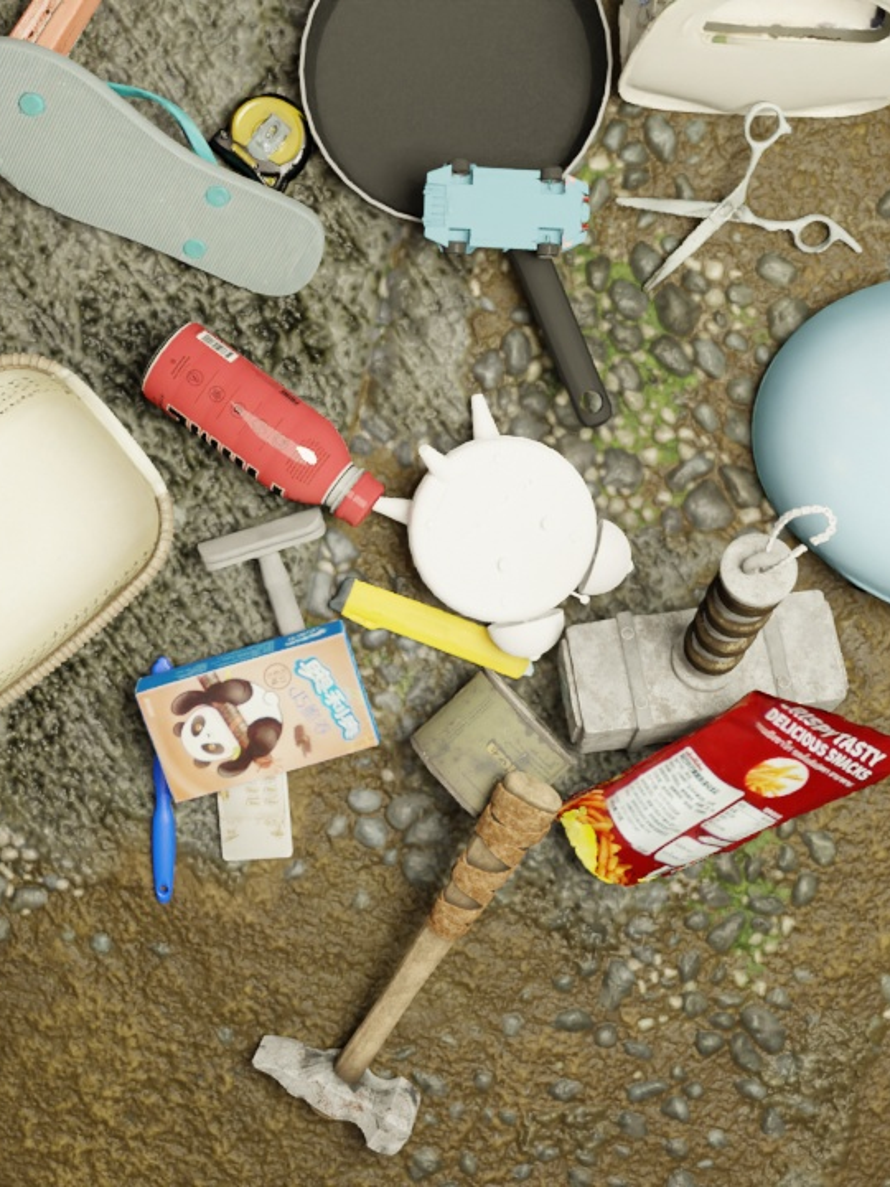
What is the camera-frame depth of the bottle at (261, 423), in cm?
102.7
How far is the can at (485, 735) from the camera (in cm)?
103.6
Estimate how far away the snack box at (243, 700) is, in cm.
105.1
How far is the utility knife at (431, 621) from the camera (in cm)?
106.7
